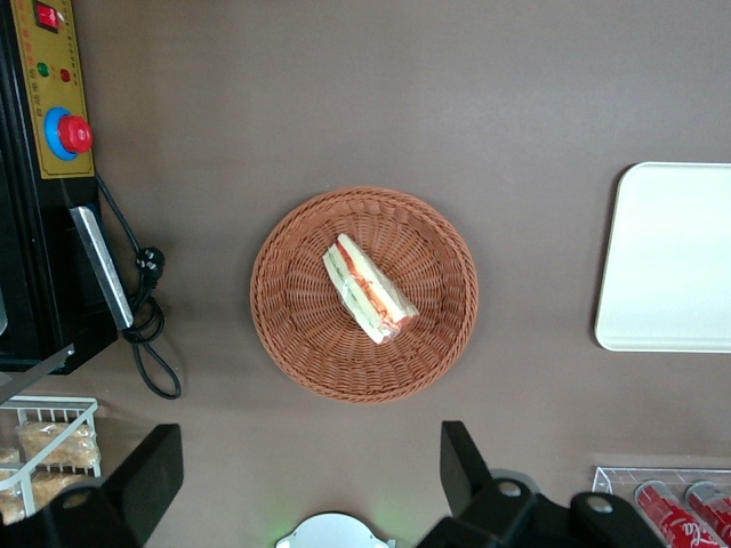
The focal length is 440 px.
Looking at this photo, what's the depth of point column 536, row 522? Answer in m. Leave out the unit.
0.10

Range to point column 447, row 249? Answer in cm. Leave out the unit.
57

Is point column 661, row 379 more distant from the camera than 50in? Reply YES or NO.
NO

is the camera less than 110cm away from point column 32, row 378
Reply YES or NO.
YES

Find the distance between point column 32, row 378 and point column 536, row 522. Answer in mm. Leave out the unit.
541

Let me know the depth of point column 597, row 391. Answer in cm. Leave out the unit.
66

